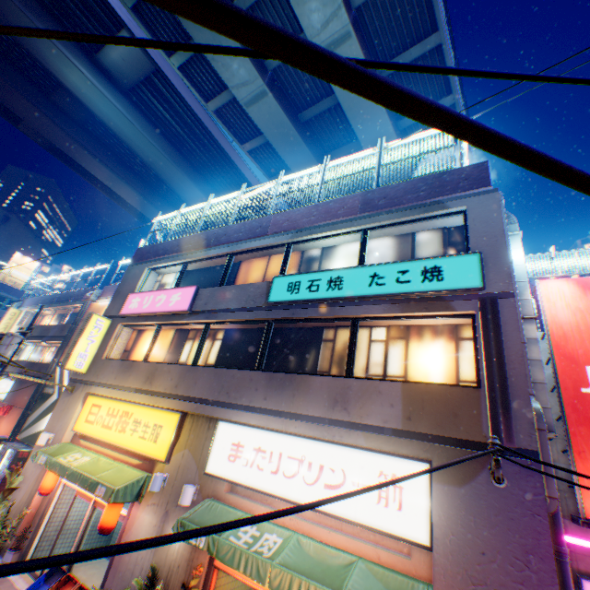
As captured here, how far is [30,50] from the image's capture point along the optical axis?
1911cm

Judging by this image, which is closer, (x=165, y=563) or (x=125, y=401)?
(x=165, y=563)

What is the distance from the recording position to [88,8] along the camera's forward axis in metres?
18.0

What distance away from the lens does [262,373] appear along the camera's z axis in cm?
821

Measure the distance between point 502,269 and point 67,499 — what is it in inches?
624

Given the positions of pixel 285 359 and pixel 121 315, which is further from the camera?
pixel 121 315

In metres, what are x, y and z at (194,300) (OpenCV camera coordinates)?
(-3.83, 0.19, 11.28)

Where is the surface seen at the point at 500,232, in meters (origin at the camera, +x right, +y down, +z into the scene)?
(4.77, -1.45, 6.87)

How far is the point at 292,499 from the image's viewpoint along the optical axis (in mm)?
6402

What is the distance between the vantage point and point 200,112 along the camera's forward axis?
22.9 metres

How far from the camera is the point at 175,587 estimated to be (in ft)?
22.5

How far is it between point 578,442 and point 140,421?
453 inches

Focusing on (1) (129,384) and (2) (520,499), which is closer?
(2) (520,499)

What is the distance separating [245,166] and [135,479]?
25488 mm

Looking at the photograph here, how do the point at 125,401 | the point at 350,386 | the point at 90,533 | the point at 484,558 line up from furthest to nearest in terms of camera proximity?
the point at 90,533 → the point at 125,401 → the point at 350,386 → the point at 484,558

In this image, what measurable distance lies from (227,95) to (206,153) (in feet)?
23.8

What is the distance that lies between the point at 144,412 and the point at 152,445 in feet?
4.27

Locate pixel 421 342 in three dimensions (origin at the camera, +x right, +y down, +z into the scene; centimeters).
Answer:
(307, 115, 715)

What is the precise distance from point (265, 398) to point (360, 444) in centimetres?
274

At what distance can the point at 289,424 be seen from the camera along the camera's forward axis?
7129 millimetres

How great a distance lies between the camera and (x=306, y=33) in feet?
47.9

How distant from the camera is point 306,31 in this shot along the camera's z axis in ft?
47.7

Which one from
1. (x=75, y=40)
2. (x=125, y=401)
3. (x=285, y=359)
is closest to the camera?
(x=75, y=40)
